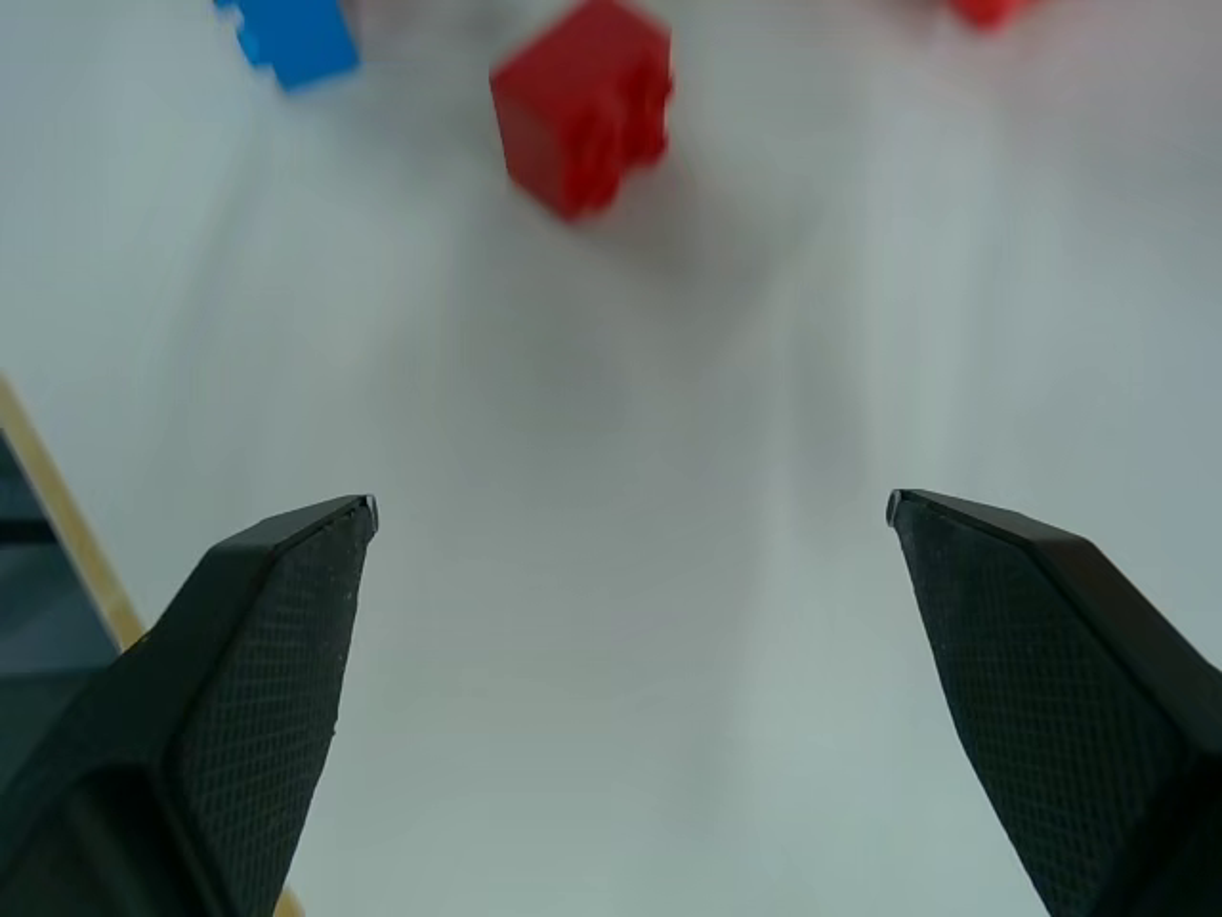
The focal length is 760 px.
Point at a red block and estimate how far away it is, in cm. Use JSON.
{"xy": [579, 96], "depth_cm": 14.6}
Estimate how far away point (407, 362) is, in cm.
17.1
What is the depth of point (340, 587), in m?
0.091
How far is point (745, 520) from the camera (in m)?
0.157
